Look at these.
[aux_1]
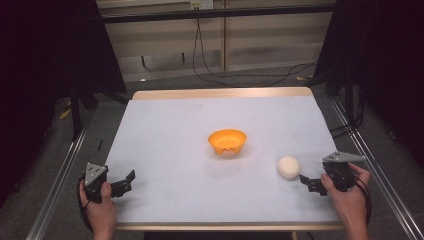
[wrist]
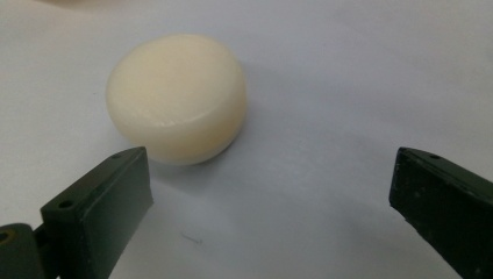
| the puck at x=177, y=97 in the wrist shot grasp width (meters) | 0.06 |
